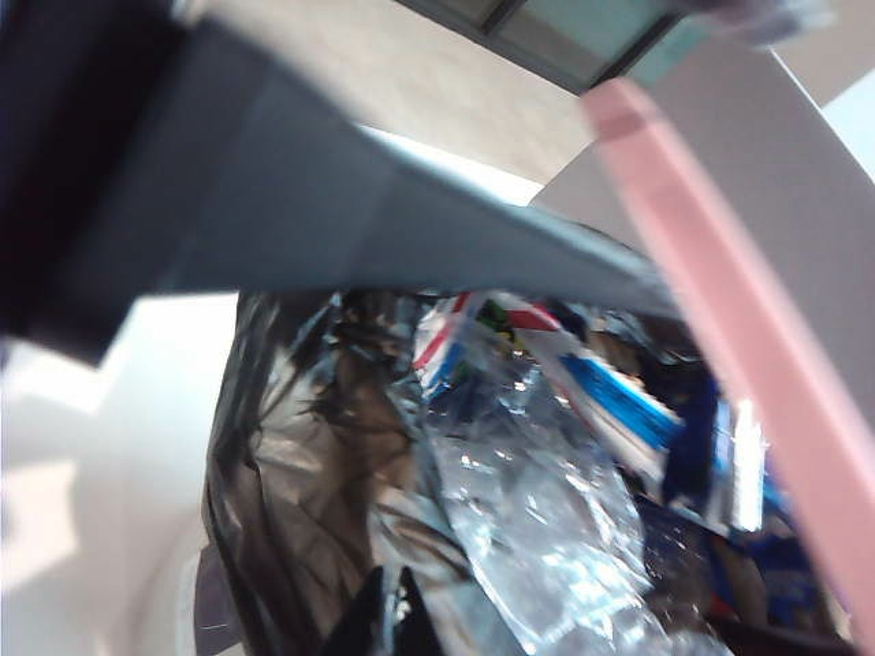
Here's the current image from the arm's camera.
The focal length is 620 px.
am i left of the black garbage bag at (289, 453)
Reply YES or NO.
NO.
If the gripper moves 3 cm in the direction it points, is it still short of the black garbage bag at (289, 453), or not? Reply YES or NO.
YES.
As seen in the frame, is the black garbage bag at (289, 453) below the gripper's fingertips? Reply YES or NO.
NO.
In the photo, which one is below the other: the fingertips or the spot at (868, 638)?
The spot at (868, 638).
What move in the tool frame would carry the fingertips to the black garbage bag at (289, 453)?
2.9 cm left; 2.1 cm down; 4.8 cm forward.
